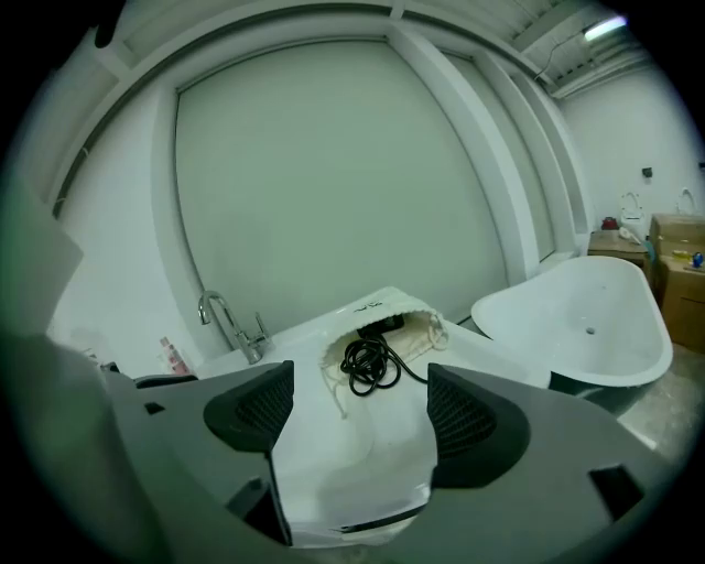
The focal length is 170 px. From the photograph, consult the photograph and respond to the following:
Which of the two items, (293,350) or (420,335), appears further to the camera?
(293,350)

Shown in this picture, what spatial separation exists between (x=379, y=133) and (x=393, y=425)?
102.5cm

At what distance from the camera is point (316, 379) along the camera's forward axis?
317mm

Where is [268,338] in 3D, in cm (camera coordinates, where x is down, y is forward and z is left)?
(18.2, 47.8, 27.2)

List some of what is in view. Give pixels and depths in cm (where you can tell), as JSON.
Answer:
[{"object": "cord", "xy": [369, 362]}, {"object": "bag", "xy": [387, 315], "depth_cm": 28.1}]

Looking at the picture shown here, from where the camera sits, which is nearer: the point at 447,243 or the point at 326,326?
the point at 326,326

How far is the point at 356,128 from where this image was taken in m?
0.631

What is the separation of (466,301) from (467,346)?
721 millimetres

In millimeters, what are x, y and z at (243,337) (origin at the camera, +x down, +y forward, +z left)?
(175, 447, 341)

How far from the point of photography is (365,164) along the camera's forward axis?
2.150ft

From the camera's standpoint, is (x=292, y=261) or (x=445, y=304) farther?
(x=445, y=304)

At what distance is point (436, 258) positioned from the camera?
0.747 metres

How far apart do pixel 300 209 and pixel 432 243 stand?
610 millimetres

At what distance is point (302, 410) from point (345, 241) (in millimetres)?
579

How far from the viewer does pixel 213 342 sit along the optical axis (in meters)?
0.586

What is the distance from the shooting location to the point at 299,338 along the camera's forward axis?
0.547 m

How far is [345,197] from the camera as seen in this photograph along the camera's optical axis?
0.654 meters

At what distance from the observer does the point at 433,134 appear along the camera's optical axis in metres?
0.694
